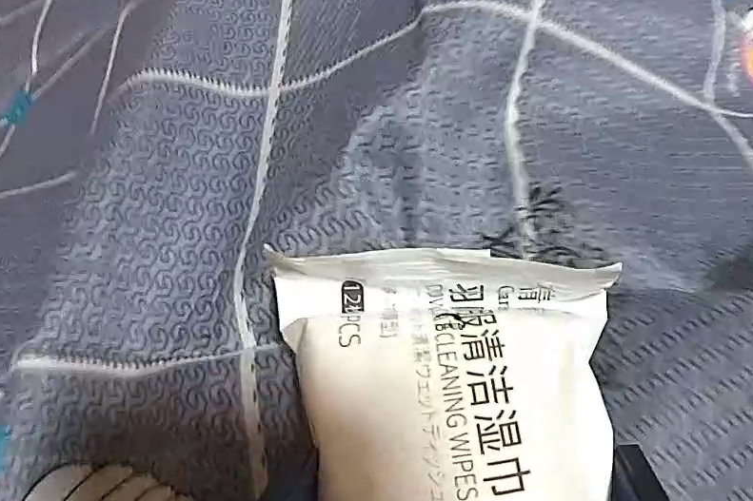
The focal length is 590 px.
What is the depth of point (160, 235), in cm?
16.3
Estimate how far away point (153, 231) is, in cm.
16.2
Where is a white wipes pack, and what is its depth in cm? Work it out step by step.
Position in the image: (467, 451)
Edges: (317, 465), (613, 453)
Span in pixels = sqrt((613 - 317)**2 + (465 - 453)**2) = 296 px
Real span ~ 5.8 cm
Depth = focal length * real span / span in pixels = 590 * 5.8 / 296 = 11.6 cm
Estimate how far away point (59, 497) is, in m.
0.12
